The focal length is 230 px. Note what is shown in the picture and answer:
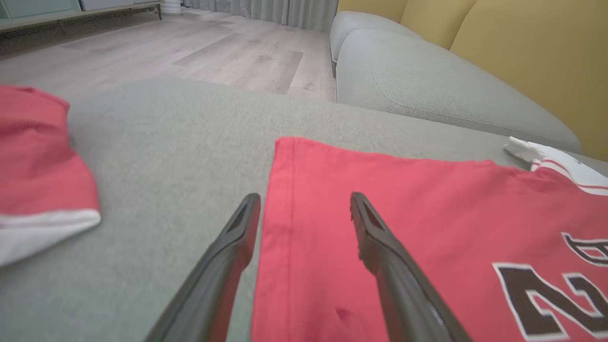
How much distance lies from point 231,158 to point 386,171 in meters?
0.133

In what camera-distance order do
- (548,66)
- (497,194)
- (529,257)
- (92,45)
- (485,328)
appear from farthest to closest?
(92,45) → (548,66) → (497,194) → (529,257) → (485,328)

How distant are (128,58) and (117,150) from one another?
5.285ft

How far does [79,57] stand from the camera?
1.238 metres

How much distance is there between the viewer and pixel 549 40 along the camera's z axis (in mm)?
713

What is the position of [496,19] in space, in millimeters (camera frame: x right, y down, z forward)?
(859, -728, 985)

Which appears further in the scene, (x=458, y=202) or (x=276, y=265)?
(x=458, y=202)

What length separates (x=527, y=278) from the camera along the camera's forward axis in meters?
0.142

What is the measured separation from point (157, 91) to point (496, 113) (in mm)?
664

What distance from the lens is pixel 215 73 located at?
134.5 centimetres

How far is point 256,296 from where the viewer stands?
115 mm

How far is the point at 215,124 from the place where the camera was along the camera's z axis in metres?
0.233

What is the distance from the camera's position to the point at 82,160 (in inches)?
6.39

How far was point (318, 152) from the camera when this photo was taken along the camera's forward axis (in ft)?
0.683

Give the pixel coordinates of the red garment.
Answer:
[33, 157]

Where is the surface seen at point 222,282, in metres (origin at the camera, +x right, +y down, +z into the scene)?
(-0.024, 0.029, 0.066)

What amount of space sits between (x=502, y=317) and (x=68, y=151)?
0.968 feet

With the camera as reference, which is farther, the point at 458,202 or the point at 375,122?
the point at 375,122
